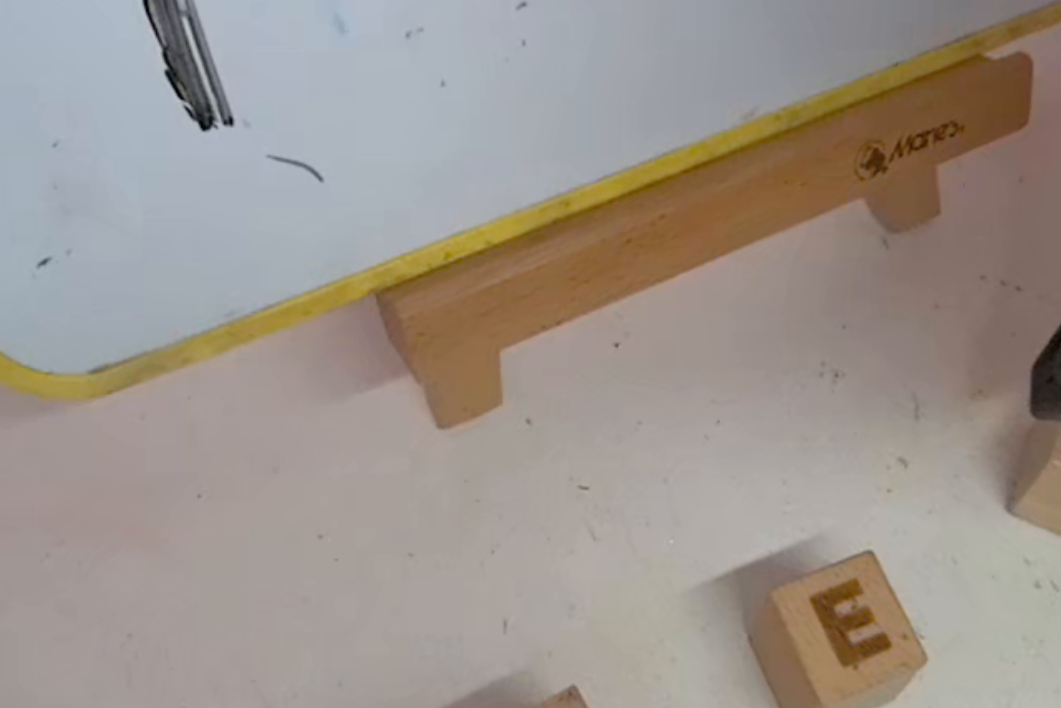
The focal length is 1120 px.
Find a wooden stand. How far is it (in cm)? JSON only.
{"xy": [683, 242], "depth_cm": 28.5}
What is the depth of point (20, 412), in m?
0.305
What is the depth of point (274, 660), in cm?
28.1
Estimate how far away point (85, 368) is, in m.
0.248
